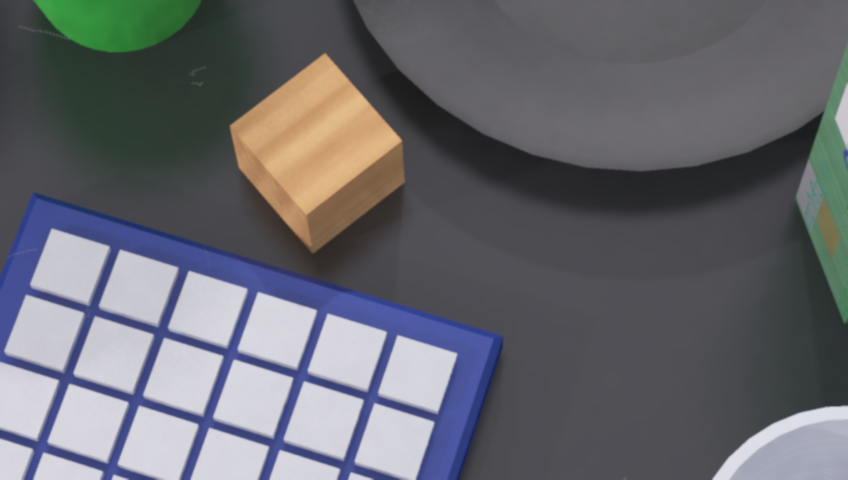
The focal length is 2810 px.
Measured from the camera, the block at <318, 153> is 72.2 cm away.
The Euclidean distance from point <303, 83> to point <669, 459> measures 13.6 cm.
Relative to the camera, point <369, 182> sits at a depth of 73.2 cm.
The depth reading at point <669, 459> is 72.8 cm.
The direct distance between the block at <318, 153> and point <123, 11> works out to 6.3 cm.
